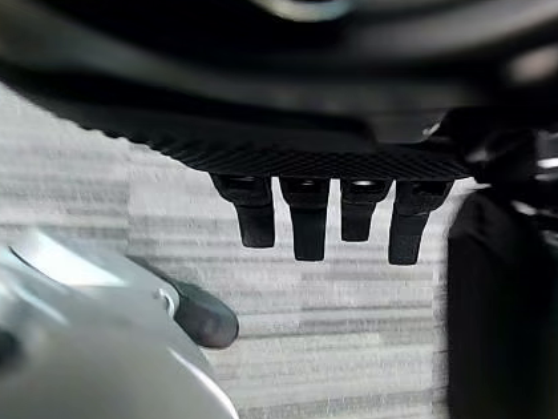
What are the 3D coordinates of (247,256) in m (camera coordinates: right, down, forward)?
(-0.042, 0.066, 0.575)

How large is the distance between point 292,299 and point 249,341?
83 millimetres

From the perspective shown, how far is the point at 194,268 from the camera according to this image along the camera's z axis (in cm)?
56.5

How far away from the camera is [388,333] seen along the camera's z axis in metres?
0.59

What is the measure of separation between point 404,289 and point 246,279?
9.53 inches

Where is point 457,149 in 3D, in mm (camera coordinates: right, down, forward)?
(31, -10, 67)

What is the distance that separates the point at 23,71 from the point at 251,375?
563 mm

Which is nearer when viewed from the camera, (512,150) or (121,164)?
(512,150)

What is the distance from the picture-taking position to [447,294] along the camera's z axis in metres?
0.07

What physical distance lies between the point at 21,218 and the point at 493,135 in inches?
23.36

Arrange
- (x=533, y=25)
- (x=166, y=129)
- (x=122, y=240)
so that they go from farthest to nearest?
(x=122, y=240), (x=166, y=129), (x=533, y=25)

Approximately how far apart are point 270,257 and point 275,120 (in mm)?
521

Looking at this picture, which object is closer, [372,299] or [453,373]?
[453,373]

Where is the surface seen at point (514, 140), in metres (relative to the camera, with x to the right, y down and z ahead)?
(0.036, -0.011, 0.058)

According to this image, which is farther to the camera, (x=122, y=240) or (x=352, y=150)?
(x=122, y=240)

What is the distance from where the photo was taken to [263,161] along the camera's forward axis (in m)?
0.08

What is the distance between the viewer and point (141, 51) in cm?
5.7

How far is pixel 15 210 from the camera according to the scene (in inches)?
21.69

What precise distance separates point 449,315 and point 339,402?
575 mm

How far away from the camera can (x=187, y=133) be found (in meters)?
0.07

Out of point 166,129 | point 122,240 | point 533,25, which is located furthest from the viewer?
point 122,240

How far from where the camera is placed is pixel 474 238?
65 mm

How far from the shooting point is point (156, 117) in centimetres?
6.8
